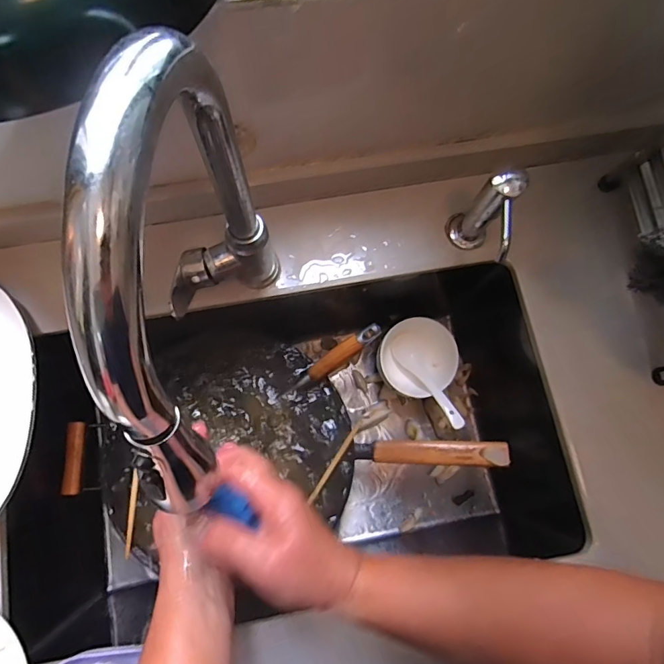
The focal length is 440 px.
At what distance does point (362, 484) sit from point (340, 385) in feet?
0.697

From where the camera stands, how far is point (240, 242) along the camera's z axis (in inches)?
16.98

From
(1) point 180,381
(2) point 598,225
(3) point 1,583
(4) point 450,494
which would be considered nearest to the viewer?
(3) point 1,583

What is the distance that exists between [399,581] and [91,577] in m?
0.591

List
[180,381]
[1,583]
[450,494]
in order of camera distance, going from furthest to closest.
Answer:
[450,494] → [180,381] → [1,583]

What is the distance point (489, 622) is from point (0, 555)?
0.483 metres

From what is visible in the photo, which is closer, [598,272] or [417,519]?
[598,272]

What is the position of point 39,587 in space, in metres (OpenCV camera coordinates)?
(-0.417, 0.364, 0.600)

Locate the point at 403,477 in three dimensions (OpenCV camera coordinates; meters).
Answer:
(0.113, 0.231, 0.693)

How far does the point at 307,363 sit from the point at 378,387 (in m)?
0.158

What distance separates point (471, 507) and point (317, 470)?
0.882 feet

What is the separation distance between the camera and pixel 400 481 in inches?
27.22

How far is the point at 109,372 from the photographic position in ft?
0.574

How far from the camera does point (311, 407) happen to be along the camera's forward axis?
62.7 centimetres

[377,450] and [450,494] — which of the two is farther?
[450,494]

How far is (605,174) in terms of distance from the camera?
0.559 metres

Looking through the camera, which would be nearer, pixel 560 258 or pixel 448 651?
pixel 448 651

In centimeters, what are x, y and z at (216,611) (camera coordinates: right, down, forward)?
(-9.3, 22.6, 34.5)

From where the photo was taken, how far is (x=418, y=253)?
554 millimetres

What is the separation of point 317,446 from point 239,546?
0.308 metres

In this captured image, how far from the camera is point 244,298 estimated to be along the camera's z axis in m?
0.526

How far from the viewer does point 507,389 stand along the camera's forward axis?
2.435ft

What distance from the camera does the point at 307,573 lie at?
0.306 meters
